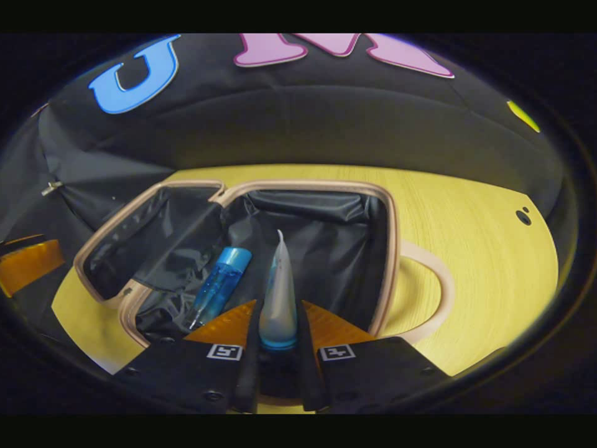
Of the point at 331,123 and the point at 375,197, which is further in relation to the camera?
the point at 331,123

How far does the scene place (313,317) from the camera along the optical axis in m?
0.107

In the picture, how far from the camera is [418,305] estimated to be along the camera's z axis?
0.154 meters

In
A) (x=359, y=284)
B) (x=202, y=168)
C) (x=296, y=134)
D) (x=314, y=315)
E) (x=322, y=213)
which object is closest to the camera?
(x=314, y=315)

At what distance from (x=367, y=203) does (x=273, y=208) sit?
0.445 ft

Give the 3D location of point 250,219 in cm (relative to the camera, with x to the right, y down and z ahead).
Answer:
(-7.3, -0.9, 28.5)

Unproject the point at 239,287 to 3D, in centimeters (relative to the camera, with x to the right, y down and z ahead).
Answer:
(-7.0, 8.7, 20.8)

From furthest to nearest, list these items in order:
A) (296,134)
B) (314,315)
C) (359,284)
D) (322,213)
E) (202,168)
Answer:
(202,168) > (296,134) > (322,213) > (359,284) > (314,315)

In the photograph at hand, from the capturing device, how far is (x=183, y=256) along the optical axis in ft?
0.644

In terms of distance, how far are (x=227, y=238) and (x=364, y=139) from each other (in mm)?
327

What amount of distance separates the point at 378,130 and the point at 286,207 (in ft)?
0.831

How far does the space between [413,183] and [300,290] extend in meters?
0.336

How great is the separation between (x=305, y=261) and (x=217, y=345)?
0.553 feet

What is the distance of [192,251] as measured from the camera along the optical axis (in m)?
0.208

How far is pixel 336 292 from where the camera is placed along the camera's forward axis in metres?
0.188

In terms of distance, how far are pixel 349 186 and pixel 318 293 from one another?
152mm

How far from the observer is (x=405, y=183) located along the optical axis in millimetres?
332

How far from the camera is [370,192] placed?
221mm

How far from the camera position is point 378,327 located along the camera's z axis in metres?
0.106

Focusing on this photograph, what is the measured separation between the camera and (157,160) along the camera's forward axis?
424 mm

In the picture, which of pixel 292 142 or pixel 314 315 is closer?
pixel 314 315

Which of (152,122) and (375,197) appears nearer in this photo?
(375,197)

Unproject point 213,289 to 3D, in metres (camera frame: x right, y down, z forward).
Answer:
(-0.098, 0.086, 0.192)
